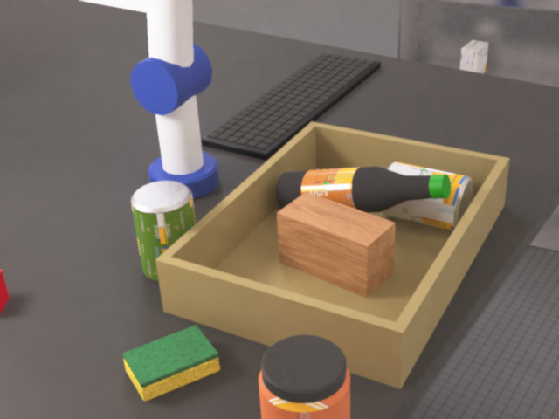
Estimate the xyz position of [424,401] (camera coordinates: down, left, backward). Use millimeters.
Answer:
(399, -301, -1647)

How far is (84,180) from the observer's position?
1.237 metres

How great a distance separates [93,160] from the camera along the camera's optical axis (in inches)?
50.95

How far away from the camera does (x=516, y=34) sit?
1.996 m

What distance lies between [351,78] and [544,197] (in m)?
0.496

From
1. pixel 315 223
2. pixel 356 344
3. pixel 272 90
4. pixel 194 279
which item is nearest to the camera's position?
pixel 356 344

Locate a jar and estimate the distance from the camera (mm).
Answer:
(304, 380), 668 mm

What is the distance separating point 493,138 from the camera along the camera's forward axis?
129.2cm

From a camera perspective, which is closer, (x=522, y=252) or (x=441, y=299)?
(x=441, y=299)

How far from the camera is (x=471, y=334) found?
1818 mm

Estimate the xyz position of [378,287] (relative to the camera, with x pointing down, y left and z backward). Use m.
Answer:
(0.095, -0.120, -0.963)

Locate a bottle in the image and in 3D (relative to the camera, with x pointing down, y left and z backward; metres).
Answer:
(362, 187), at (-0.028, -0.105, -1.007)

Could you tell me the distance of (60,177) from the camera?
1.248 meters

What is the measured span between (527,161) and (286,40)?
702 mm

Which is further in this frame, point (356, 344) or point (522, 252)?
point (522, 252)

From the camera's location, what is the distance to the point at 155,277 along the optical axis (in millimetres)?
991

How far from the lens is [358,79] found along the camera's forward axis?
4.908 ft

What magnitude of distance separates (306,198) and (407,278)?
0.528 ft

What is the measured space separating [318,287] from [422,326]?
165mm
